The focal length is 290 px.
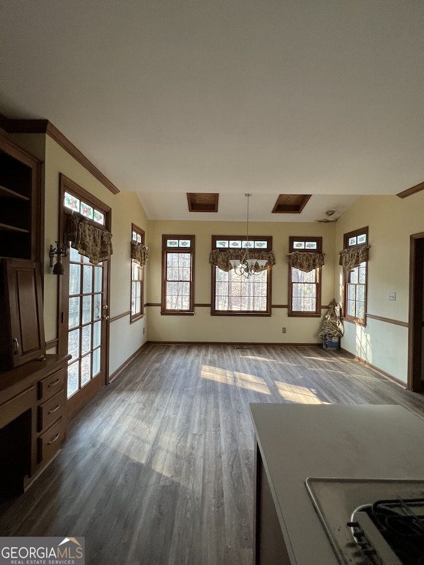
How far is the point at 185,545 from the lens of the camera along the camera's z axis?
165cm

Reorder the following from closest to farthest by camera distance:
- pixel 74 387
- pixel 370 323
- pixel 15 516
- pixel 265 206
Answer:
1. pixel 15 516
2. pixel 74 387
3. pixel 370 323
4. pixel 265 206

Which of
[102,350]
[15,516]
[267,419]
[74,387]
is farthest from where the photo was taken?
[102,350]

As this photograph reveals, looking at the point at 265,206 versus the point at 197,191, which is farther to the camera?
the point at 265,206

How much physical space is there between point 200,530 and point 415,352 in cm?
381

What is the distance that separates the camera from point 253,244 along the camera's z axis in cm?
673

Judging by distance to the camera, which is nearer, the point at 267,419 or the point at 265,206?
the point at 267,419

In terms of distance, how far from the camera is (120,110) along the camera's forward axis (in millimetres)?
2240

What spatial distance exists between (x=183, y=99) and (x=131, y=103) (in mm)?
393

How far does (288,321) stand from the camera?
6.73 metres

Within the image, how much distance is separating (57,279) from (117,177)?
1.69m

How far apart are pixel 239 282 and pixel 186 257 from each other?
4.46ft

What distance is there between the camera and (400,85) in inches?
75.0

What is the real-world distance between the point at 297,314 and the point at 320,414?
5.56 metres

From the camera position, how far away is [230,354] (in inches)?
233

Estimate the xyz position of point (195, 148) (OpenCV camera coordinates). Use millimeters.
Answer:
(-161, -1324, 2873)

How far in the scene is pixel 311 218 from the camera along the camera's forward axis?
21.5 ft

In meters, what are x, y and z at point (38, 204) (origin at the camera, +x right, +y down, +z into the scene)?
(-1.47, -0.66, 2.46)

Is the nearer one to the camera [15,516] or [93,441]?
[15,516]

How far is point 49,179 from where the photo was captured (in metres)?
2.55

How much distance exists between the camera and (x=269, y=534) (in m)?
1.09

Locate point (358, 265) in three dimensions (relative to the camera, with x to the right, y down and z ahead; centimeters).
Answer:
(277, -33, 549)

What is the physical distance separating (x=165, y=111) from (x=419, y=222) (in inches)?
145
